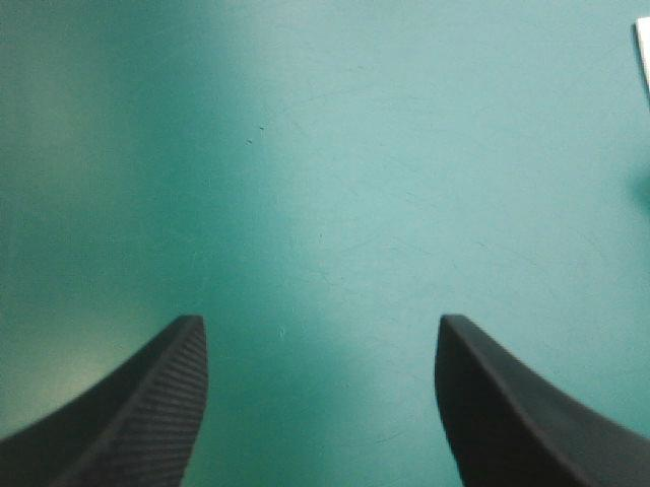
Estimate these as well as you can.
At what distance from the camera does the point at x=419, y=146 appear?
Answer:
35.9 cm
At what distance from the camera does the point at x=466, y=118 appear?
Answer:
36.4 cm
At what distance from the camera does the point at x=259, y=347 appear?
Answer:
32.4 cm
At what distance from the camera does the point at x=308, y=168 appear?
Answer:
35.3 cm
At what distance from the camera does the point at x=169, y=339 appear?
Answer:
10.1 cm
